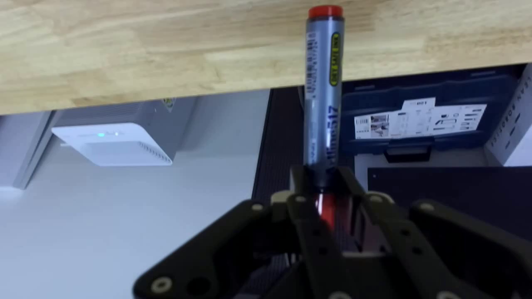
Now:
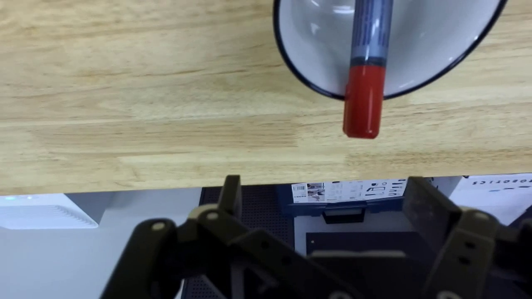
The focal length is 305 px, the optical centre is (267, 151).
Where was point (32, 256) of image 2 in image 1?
[120, 189]
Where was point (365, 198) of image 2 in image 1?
[433, 133]
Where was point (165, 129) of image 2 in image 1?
[248, 17]
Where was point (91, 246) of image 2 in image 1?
[167, 181]
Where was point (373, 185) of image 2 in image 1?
[443, 117]
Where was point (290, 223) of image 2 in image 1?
[350, 161]
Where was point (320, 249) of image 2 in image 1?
[382, 183]
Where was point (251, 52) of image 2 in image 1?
out of view
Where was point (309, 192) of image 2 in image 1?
[372, 127]
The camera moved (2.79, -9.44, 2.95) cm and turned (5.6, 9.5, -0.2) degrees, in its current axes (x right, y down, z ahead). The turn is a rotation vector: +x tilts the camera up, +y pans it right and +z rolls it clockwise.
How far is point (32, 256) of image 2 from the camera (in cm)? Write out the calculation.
In image 1: (120, 189)
Lens distortion: small
With the camera's turn undone = (120, 189) rotated by (-5.6, -9.5, 0.2) degrees = (48, 225)
Disparity in y = 225 − 256 = -31 px
Pixels from centre = 225 − 151 = 74 px
Depth = (focal length × move down − pixels from centre × move ahead) / disparity = (305 × (-9.44) − 74 × 2.95) / (-31) = (-2879.2 − 218.3) / (-31) = -3097.5 / (-31) = 99.9 cm
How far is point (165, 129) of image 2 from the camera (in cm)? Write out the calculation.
In image 1: (248, 17)
Lens distortion: small
With the camera's turn undone = (248, 17) rotated by (-5.6, -9.5, 0.2) degrees = (198, 48)
Disparity in y = 48 − 129 = -81 px
Pixels from centre = 48 − 151 = -103 px
Depth = (focal length × move down − pixels from centre × move ahead) / disparity = (305 × (-9.44) − (-103) × 2.95) / (-81) = (-2879.2 − (-303.85)) / (-81) = -2575.35 / (-81) = 31.8 cm
